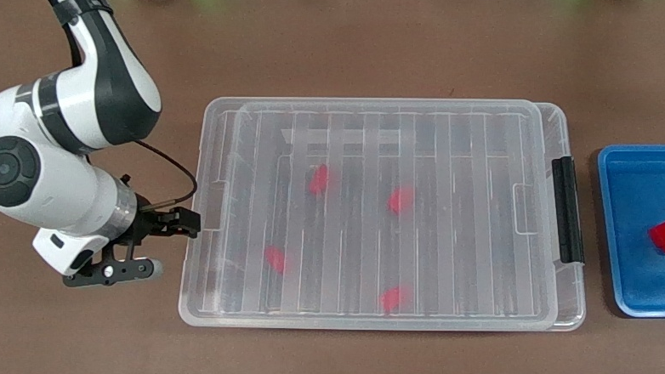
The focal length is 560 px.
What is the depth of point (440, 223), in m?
0.91
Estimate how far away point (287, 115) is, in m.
0.98
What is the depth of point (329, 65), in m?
1.24
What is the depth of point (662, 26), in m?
1.25
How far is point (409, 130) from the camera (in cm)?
96.8
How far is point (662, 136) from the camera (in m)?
1.16
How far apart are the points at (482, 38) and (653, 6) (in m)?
0.40
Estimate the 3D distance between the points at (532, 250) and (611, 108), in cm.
46.1
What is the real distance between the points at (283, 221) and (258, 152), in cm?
13.0
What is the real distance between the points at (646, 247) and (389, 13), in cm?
72.5
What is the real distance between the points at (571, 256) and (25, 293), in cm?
99.6
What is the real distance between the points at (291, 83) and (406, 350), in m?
0.60
